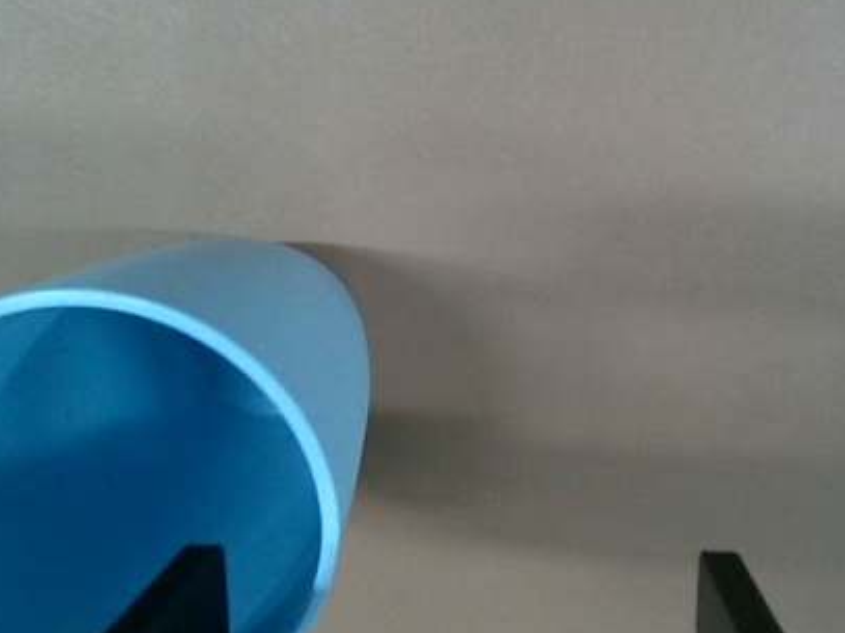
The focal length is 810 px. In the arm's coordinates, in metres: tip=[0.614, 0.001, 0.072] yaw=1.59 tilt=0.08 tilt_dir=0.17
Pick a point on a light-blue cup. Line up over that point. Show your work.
Light-blue cup: pixel (108, 418)
Where the gripper would land: (479, 434)
Offset right in the picture ≈ -0.089 m
Offset up in the picture ≈ 0.021 m
Picture right, in the arm's axes = (cos(yaw), sin(yaw)) = (cos(1.59), sin(1.59)) = (-0.019, 1.000)
Picture up, in the arm's axes = (-sin(yaw), cos(yaw)) = (-1.000, -0.019)
Move = offset right * picture right + offset up * picture up = -0.089 * (-0.019, 1.000) + 0.021 * (-1.000, -0.019) = (-0.019, -0.089) m
New position = tip + move = (0.614, 0.001) + (-0.019, -0.089) = (0.595, -0.088) m
Distance to move = sqrt((-0.019)^2 + (-0.089)^2) = 0.091 m
Lined up before moving (within 0.02 m)? 0.091 >= 0.02, so no
